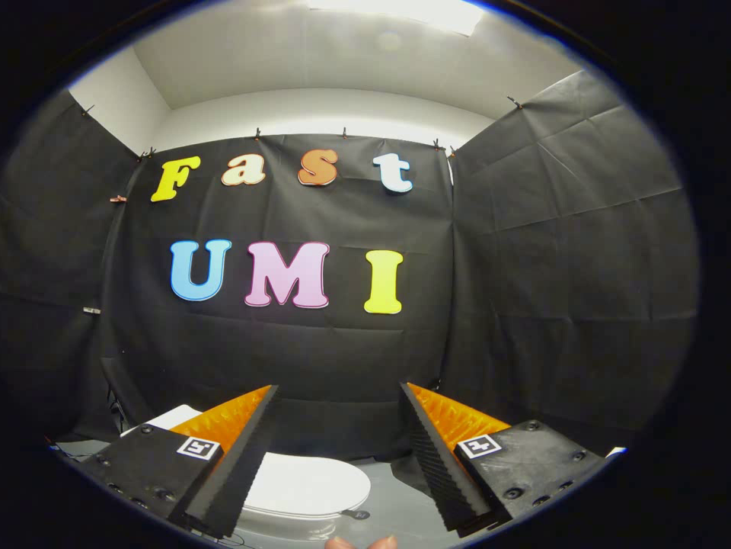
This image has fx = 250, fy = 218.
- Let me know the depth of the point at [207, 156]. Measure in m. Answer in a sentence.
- The camera sees the point at [207, 156] at a depth of 1.039 metres.
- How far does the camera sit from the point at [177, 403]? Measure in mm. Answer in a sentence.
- The distance between the lens and the point at [177, 403] is 807 millimetres.
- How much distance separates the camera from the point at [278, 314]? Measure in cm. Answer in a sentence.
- The point at [278, 314] has a depth from the camera of 98.0 centimetres.
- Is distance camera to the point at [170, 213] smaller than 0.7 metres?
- nope
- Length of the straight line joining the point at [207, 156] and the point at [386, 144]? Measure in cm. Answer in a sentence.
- The straight-line distance between the point at [207, 156] and the point at [386, 144] is 104.6 centimetres.
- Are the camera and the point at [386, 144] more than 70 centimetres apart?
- yep
